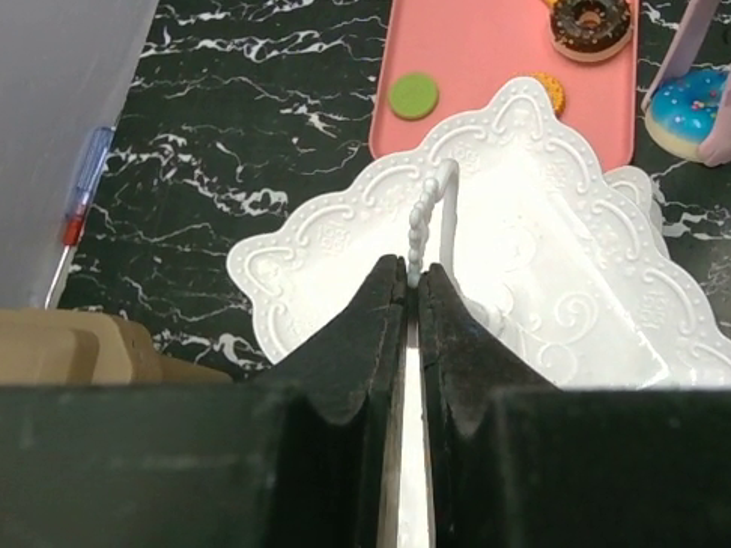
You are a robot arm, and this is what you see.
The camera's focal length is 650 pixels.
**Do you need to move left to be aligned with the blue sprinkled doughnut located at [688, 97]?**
Nope

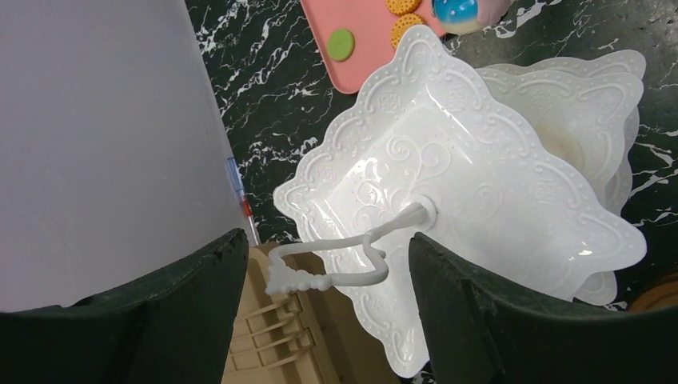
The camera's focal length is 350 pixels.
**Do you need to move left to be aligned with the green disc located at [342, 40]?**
Nope

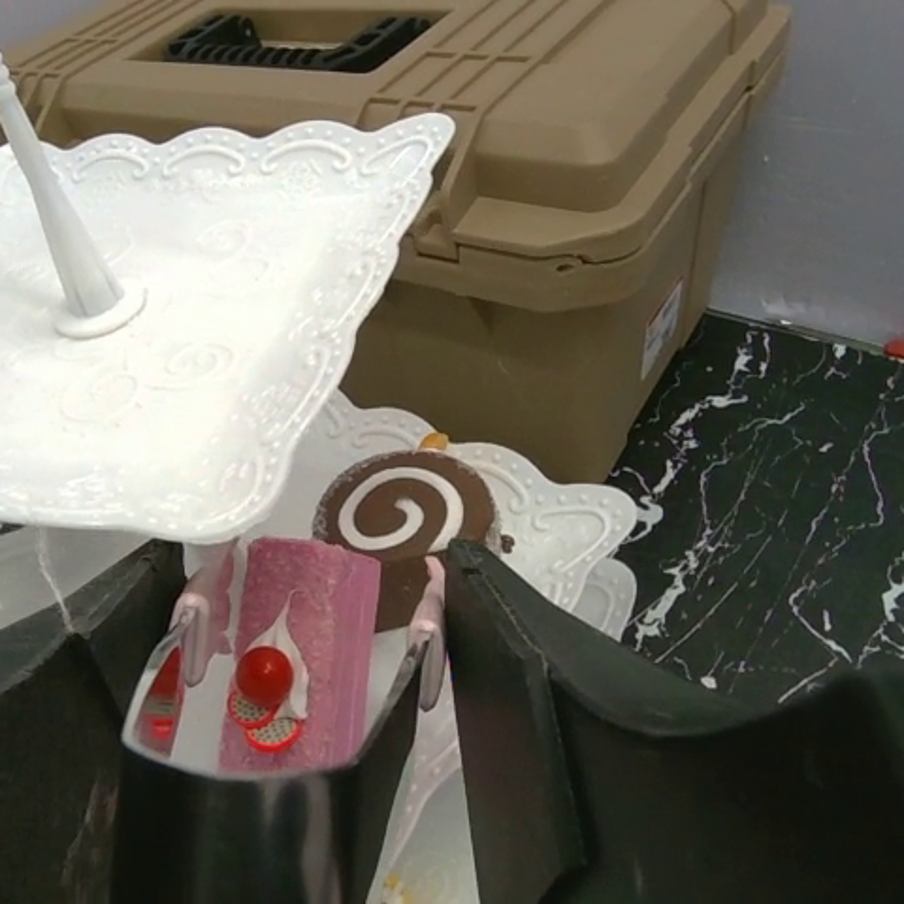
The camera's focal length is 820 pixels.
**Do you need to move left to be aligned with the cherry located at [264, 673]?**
Yep

